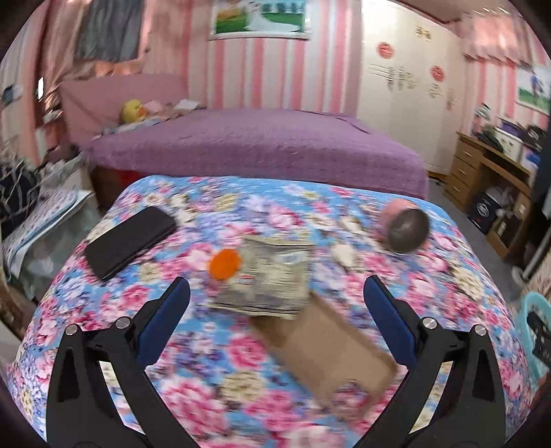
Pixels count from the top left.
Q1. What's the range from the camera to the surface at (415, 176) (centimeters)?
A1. 89.3 cm

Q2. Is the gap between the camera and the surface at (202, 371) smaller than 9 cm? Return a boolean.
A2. False

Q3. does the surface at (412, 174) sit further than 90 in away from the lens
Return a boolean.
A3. False

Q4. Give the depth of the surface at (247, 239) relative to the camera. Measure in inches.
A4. 10.9 in

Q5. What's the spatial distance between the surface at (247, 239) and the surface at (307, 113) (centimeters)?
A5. 209.5 cm

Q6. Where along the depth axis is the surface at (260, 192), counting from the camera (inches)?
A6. 15.2 in

